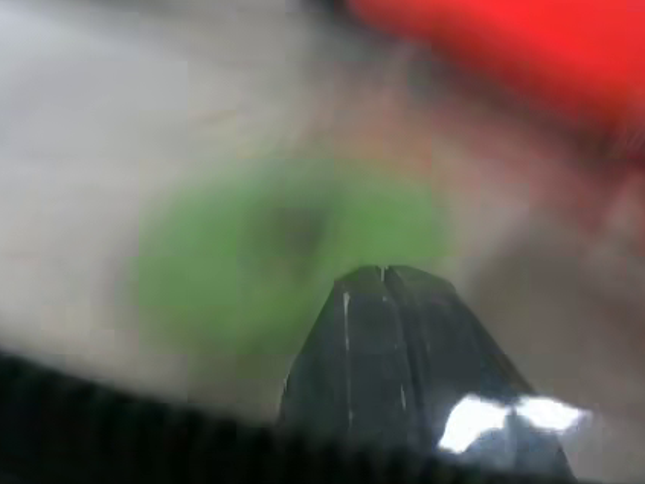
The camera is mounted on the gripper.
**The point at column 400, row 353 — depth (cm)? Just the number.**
7.7

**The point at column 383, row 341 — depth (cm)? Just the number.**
7.7

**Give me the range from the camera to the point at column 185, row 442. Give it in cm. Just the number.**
6.6

